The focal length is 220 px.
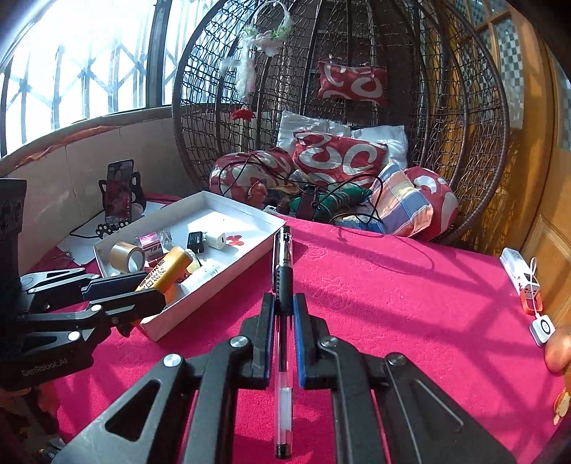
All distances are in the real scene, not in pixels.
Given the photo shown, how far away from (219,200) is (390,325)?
42.9 cm

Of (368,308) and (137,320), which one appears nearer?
(137,320)

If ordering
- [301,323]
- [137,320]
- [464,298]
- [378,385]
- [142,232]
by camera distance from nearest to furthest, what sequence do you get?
[378,385] → [301,323] → [137,320] → [464,298] → [142,232]

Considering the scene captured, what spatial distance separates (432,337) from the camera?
0.756 feet

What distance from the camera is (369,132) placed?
2.730 ft

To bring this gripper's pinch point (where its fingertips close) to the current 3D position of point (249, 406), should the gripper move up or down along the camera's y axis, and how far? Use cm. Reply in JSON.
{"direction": "down", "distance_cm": 13.0}

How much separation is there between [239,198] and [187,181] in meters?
0.436

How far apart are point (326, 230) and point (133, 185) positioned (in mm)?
451

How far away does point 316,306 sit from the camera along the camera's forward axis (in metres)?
0.291

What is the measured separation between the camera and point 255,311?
282 millimetres

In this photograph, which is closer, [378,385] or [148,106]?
[378,385]

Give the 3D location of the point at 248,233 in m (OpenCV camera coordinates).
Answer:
(-0.070, -0.015, 0.435)

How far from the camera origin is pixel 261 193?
56.6cm

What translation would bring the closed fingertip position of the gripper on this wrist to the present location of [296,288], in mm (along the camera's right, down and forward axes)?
(19, 34, 190)

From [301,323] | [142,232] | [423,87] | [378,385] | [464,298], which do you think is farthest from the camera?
[423,87]

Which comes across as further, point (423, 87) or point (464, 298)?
point (423, 87)

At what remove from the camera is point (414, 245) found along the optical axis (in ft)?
1.370

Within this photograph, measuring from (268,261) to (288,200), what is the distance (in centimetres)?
22.0

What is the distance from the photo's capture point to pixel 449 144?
56.3 centimetres

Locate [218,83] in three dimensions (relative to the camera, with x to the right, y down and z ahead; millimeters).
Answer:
(-235, -571, 623)

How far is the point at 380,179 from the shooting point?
660 millimetres

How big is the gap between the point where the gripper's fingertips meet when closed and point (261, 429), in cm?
14.8

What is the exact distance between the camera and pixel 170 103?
28.94 inches

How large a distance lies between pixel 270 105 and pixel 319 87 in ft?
0.813

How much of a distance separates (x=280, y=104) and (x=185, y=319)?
3.150 ft

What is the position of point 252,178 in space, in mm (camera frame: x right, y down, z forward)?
(-82, -167, 574)

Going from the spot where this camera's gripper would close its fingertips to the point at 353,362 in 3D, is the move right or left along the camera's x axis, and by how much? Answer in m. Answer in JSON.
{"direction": "right", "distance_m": 0.024}
